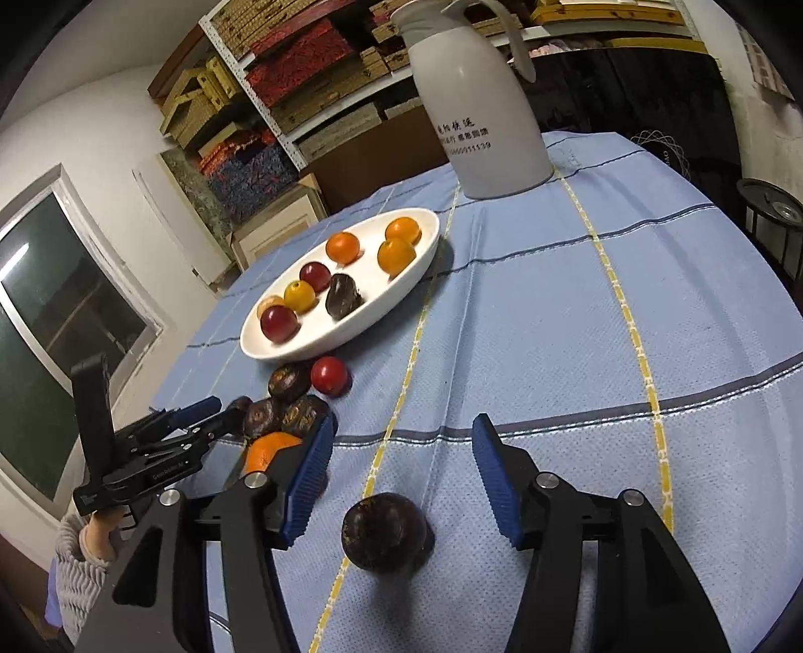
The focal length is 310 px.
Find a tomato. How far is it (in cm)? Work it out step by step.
Position in the image: (344, 245)
Edges: (332, 259), (355, 236)
Span in pixels = √((355 − 332)² + (259 − 236)²) = 33 px
Real span ≈ 4.2 cm
Distance from the camera = focal length × real span ÷ span in pixels = 310 × 4.2 ÷ 33 = 39.5 cm
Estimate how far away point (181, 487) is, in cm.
24.7
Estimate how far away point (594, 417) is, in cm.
12.9
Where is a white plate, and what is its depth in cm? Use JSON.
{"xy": [319, 338], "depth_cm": 22.6}
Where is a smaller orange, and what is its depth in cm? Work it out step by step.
Position in the image: (405, 227)
Edges: (387, 226), (421, 233)
Span in pixels = √((421 − 387)² + (233 − 226)²) = 35 px
Real span ≈ 3.8 cm
Distance from the camera = focal length × real span ÷ span in pixels = 310 × 3.8 ÷ 35 = 33.7 cm
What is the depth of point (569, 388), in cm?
14.8
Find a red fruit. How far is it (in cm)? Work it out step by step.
Position in the image: (330, 375)
Edges: (312, 367), (346, 384)
Span in pixels = √((346 − 312)² + (384 − 367)²) = 38 px
Real span ≈ 2.9 cm
Distance from the camera = focal length × real span ÷ span in pixels = 310 × 2.9 ÷ 38 = 23.7 cm
